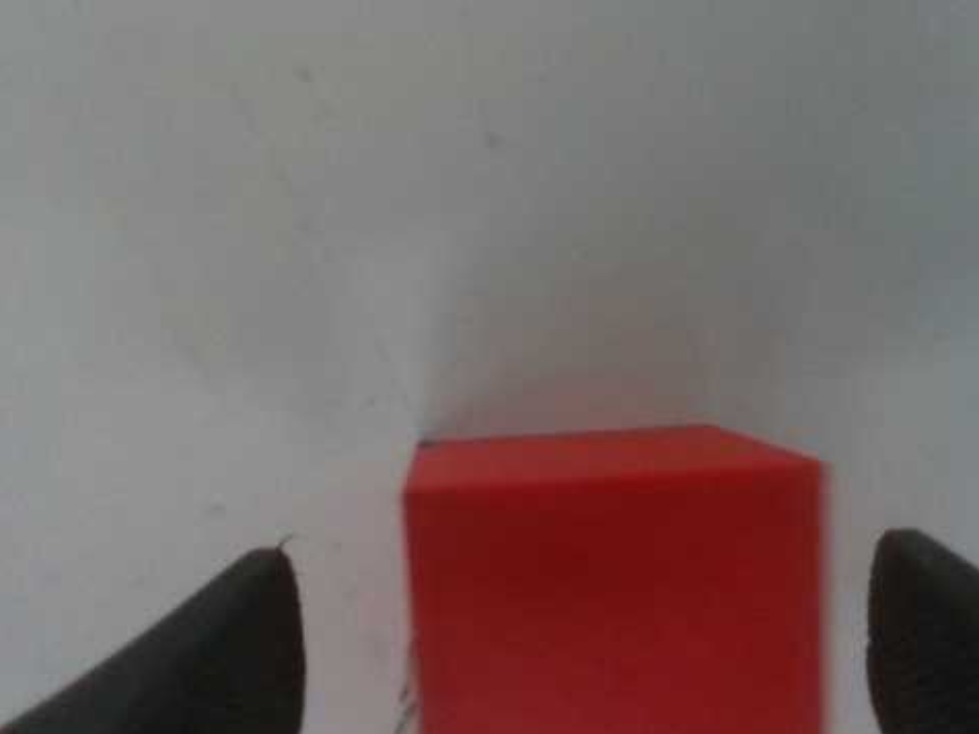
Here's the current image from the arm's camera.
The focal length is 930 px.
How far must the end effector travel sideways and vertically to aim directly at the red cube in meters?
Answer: right by 0.003m / up by 0.007m
